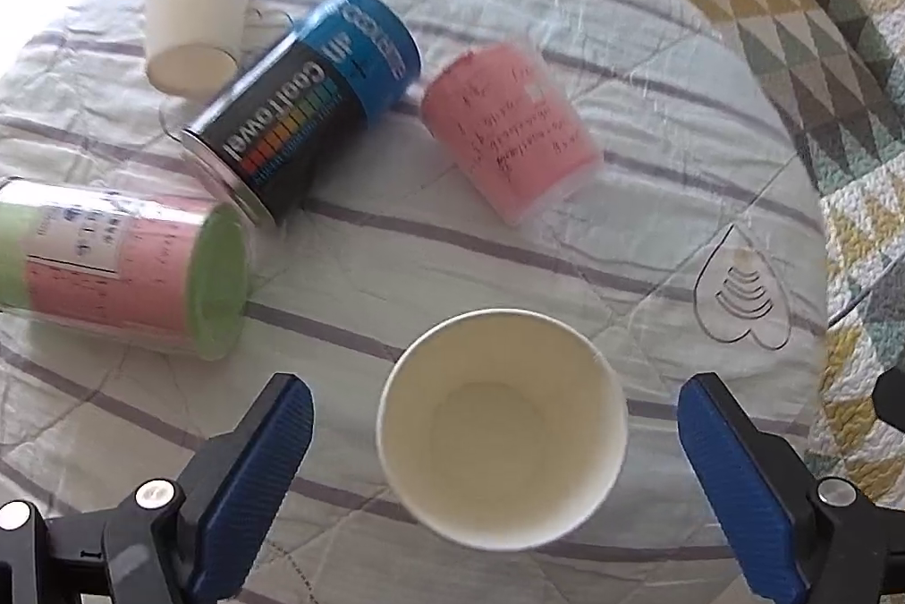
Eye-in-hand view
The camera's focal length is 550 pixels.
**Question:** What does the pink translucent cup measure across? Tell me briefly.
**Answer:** Close to 5.7cm.

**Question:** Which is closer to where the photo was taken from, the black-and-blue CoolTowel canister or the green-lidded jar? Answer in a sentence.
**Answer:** That's the green-lidded jar.

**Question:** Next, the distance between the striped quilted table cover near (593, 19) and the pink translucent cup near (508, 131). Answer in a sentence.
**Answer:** The distance is about 15.2cm.

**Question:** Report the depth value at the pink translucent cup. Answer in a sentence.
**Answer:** It's 23.1cm away.

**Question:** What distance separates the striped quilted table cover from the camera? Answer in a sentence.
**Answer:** It's roughly 33.4cm from the lens.

